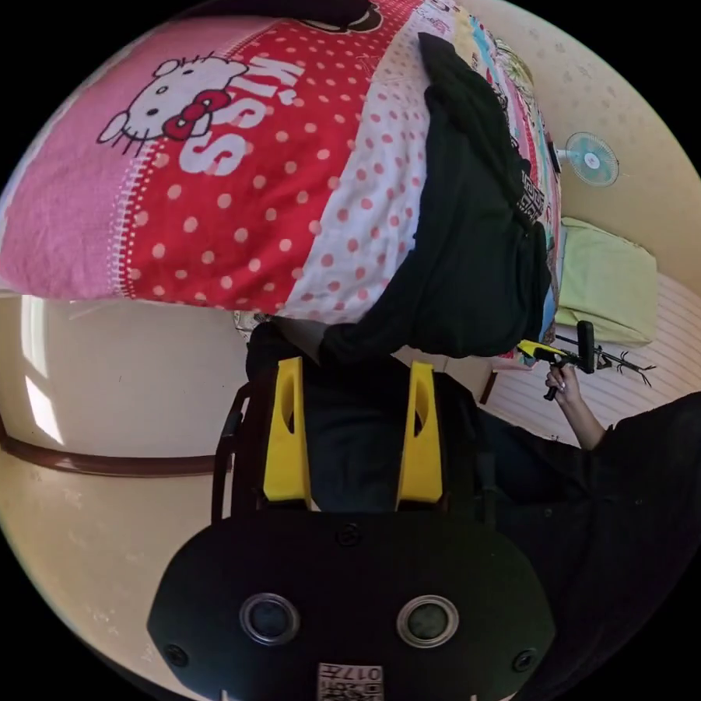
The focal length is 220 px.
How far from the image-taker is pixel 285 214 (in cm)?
12.5

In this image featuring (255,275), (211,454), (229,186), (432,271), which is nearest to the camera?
(229,186)

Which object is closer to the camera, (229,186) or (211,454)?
(229,186)

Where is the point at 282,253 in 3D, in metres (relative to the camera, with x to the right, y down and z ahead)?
(-0.046, -0.066, 0.137)

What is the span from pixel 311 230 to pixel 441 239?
124 millimetres

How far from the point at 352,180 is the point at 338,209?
0.086 feet

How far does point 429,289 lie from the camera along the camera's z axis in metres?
0.206

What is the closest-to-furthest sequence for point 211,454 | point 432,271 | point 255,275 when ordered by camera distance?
point 255,275
point 432,271
point 211,454

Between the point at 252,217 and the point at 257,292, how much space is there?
0.179 feet

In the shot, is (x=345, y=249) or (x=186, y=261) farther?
(x=345, y=249)

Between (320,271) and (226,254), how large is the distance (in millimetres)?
67

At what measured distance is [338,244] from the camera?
0.149 metres

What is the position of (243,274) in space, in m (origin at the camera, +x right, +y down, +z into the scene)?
(-0.072, -0.052, 0.135)

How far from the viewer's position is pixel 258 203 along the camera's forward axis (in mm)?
112

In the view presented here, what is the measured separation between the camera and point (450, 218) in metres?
0.181

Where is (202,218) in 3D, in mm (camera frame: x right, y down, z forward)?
(-86, -78, 98)

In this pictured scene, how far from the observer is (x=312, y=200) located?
0.417 feet

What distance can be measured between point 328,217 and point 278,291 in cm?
6.5

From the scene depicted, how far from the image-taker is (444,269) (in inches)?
7.98

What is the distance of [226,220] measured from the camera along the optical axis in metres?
0.107

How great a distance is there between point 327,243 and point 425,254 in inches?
3.50

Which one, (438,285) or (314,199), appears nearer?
(314,199)

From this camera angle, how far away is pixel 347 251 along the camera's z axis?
15.4cm
